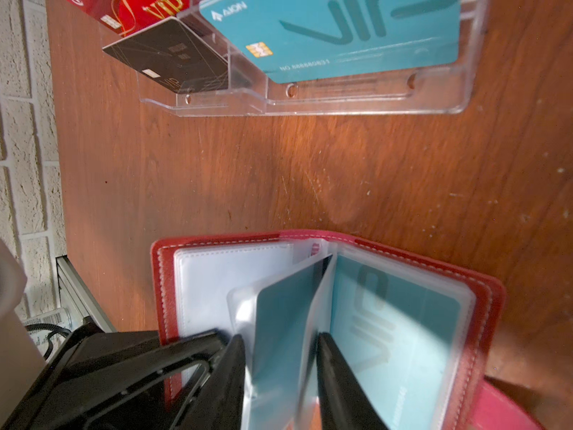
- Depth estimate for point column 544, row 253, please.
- Roughly 3.4 inches.
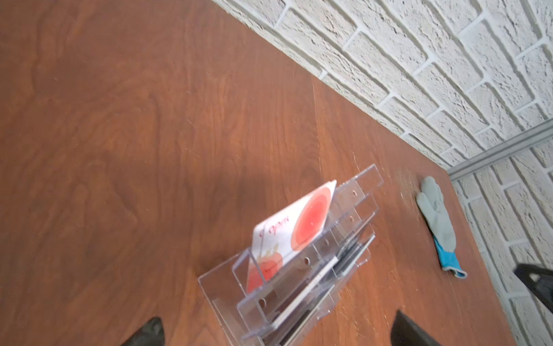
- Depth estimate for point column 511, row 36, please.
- Roughly 18.4 inches.
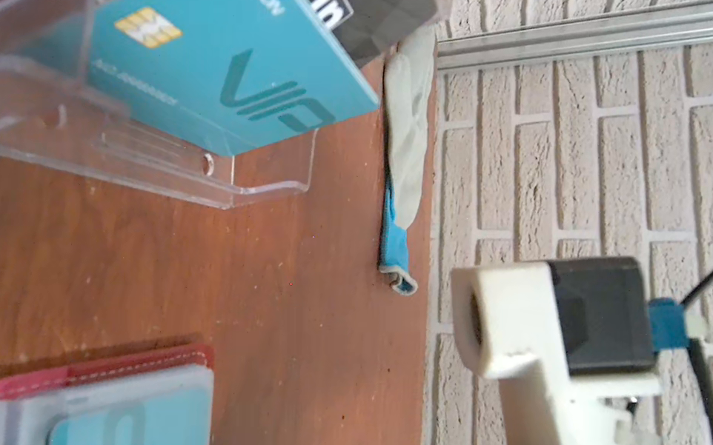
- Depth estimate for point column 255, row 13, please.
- Roughly 3.6 inches.
